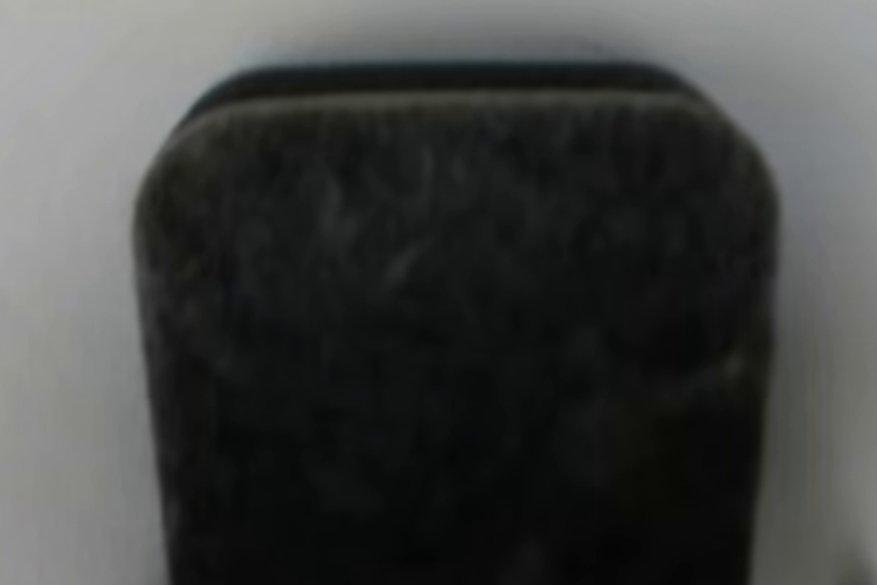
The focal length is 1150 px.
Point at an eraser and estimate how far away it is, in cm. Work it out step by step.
Pixel: (454, 481)
Edge pixels: (156, 444), (762, 444)
Size in the image = 762 - 156 = 606 px
Real size ≈ 4.9 cm
Distance = focal length * real size / size in the image = 1150 * 4.9 / 606 = 9.3 cm
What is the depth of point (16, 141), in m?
0.100
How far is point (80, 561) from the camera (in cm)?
11.7
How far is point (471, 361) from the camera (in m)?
0.088
